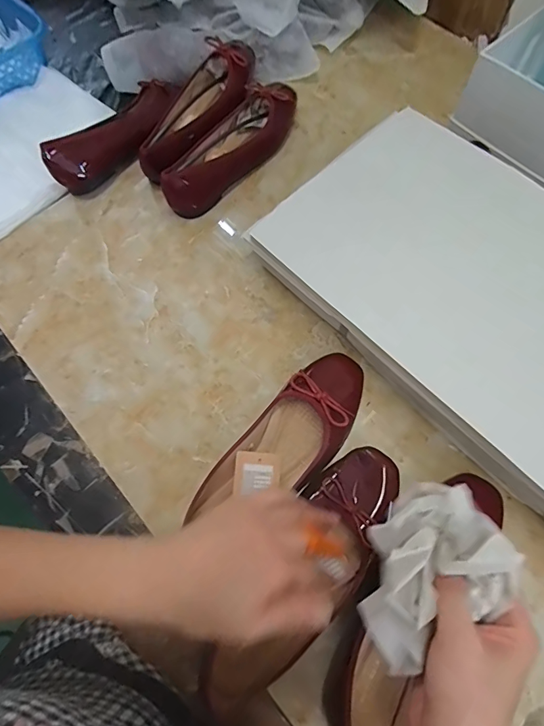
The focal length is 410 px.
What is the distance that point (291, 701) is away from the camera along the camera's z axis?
1.158 ft

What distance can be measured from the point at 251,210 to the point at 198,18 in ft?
1.102

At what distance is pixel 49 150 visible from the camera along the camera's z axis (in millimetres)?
497

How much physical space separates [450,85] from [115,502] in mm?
727

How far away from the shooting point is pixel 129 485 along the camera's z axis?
41.8cm

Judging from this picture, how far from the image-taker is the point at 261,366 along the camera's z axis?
1.512 ft

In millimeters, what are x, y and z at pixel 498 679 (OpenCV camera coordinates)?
(131, 182, 237)

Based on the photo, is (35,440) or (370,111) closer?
(35,440)

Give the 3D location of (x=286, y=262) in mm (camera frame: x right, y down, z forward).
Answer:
(16, -116, 475)

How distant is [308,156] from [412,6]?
0.828ft

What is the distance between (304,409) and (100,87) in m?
0.634

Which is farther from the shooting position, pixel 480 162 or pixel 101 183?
pixel 101 183

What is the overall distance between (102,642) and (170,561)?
197 millimetres

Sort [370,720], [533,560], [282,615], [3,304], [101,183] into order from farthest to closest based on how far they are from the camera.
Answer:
[101,183]
[3,304]
[533,560]
[370,720]
[282,615]

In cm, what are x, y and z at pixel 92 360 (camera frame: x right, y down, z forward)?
(-20.3, -0.3, 46.5)

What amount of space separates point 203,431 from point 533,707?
0.374m

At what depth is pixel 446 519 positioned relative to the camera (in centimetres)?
26.6

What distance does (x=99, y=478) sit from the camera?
1.419ft

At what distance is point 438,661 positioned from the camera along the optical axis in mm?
244

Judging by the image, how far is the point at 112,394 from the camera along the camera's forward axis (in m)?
0.453

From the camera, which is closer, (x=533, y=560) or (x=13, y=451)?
(x=533, y=560)

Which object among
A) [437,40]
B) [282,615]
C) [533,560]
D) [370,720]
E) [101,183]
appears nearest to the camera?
[282,615]

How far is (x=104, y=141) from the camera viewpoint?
0.540 metres
